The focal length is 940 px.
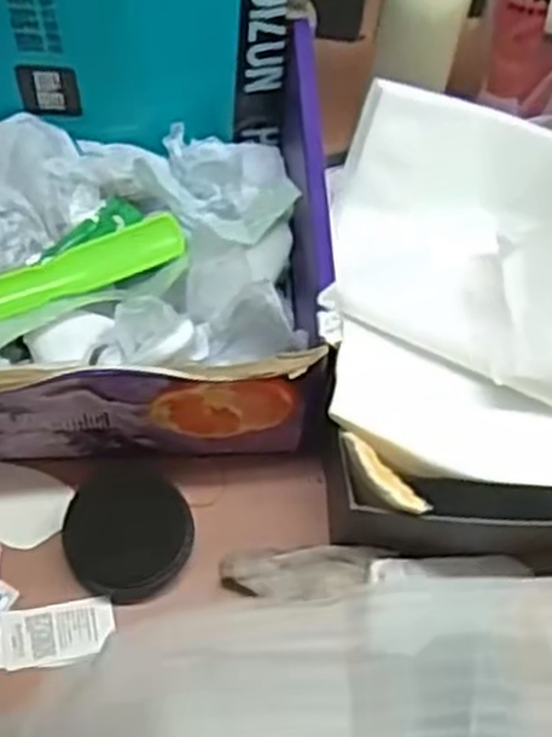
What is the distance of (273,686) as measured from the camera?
502 mm

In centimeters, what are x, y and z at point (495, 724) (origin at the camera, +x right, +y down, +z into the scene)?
(11.2, 18.2, 47.3)

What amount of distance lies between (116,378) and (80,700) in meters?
0.208

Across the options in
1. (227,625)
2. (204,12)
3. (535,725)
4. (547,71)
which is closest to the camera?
(535,725)

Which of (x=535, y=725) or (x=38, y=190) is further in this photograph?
(x=38, y=190)

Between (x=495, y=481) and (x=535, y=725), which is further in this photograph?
(x=495, y=481)

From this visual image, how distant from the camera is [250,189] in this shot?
0.736 meters

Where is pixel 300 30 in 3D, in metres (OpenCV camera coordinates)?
(0.015, -0.244, 0.735)

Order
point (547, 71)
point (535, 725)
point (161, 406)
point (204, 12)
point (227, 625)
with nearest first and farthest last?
1. point (535, 725)
2. point (227, 625)
3. point (161, 406)
4. point (204, 12)
5. point (547, 71)

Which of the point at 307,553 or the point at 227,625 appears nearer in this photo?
the point at 227,625

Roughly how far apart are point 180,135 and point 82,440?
0.878 ft

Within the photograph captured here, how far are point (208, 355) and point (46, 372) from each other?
0.404 feet

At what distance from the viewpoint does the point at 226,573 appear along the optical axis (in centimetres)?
66.0

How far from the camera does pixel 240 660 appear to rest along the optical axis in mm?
508

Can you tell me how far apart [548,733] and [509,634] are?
53 millimetres

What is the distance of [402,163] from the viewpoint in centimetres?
75.1

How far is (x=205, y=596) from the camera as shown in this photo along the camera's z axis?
662 millimetres

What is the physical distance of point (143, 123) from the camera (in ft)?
2.575

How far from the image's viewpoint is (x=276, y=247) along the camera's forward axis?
68.5 cm

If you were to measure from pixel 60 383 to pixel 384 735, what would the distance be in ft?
0.955

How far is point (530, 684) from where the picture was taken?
18.76 inches

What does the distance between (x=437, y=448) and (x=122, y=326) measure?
0.238 m

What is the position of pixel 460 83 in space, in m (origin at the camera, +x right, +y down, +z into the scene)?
(0.151, -0.233, 0.847)
